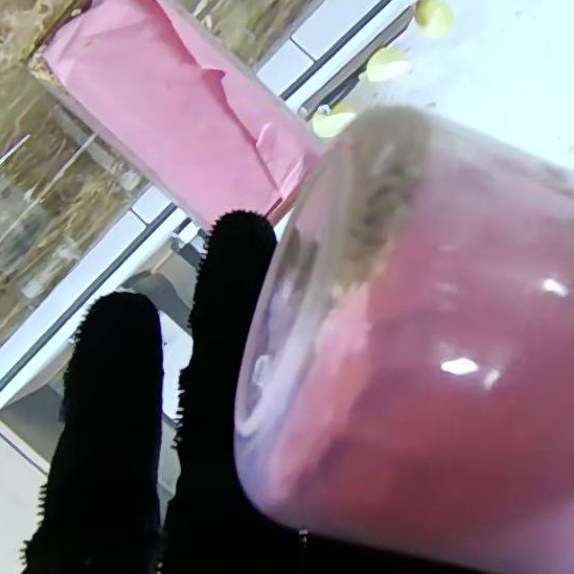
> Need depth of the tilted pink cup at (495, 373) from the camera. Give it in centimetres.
Depth: 6.9 centimetres.
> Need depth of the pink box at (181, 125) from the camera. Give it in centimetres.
Depth: 21.2 centimetres.
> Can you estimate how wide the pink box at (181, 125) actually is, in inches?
Maybe 2.2 inches.
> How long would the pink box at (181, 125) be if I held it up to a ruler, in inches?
Around 4.0 inches, longest side.
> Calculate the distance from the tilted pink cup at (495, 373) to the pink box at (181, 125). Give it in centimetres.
Approximately 18.1 centimetres.
